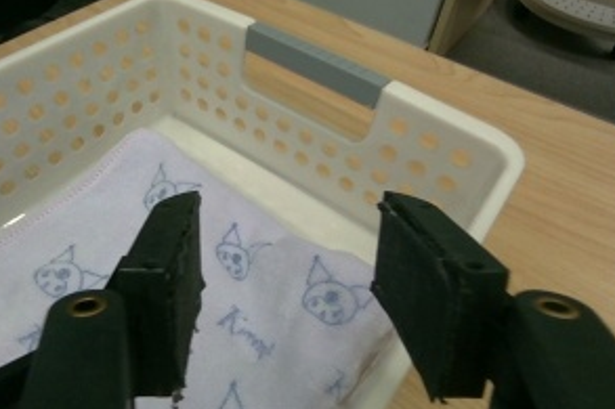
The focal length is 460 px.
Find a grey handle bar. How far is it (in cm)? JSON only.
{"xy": [315, 66], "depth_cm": 21.9}
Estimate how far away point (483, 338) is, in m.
0.071
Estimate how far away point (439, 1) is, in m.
1.220
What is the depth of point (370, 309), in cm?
16.4
